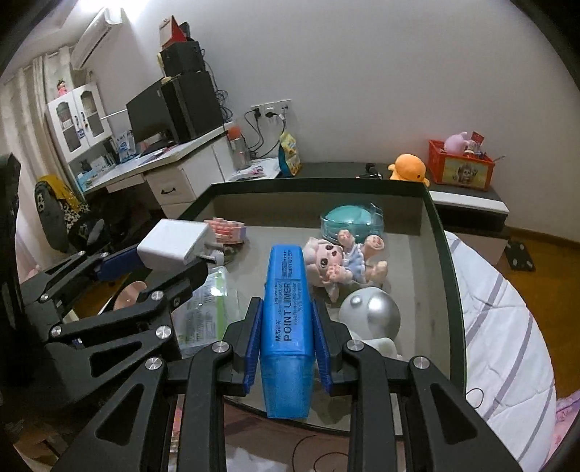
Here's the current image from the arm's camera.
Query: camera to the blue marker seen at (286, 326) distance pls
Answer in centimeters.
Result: about 9.5 cm
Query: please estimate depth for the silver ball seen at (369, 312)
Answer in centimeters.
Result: about 12.3 cm
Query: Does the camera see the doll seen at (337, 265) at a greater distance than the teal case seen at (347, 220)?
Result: no
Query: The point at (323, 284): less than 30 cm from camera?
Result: yes
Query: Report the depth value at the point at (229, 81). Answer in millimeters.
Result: about 990 mm
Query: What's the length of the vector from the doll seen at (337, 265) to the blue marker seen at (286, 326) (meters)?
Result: about 0.087 m
